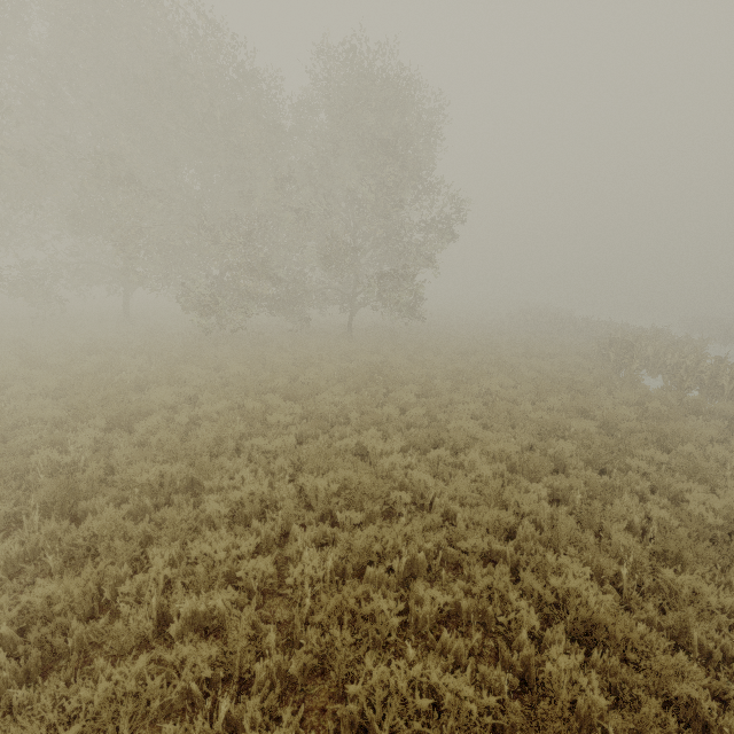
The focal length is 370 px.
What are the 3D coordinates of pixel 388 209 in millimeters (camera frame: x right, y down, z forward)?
(923, -6862, 15969)

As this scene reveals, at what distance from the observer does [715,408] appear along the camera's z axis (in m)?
12.1

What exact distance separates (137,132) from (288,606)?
63.4 feet

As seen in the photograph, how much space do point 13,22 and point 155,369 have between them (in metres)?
16.1

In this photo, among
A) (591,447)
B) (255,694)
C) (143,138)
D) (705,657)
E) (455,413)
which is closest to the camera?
(255,694)

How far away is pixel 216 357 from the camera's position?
622 inches

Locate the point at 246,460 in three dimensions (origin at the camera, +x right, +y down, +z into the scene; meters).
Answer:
(-2.37, 1.83, 7.19)

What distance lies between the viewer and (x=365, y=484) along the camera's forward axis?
6070 mm

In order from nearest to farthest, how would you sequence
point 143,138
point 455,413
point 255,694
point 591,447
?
point 255,694 < point 591,447 < point 455,413 < point 143,138

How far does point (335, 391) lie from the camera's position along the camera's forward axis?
38.4 ft

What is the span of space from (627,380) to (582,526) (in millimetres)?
10944

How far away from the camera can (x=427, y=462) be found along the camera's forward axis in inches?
295

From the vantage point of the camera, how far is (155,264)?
1906 centimetres

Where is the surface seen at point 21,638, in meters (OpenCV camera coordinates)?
(-3.43, 2.69, 3.64)

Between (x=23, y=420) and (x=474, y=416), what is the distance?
36.1 feet

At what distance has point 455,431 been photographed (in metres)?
8.80

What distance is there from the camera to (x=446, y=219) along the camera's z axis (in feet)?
64.1

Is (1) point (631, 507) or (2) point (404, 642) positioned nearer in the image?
(2) point (404, 642)

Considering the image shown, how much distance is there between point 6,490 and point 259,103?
57.9ft

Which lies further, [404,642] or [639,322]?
[639,322]

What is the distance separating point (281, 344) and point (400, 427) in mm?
10590

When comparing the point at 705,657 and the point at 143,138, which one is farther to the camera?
the point at 143,138

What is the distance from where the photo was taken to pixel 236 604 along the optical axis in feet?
13.8
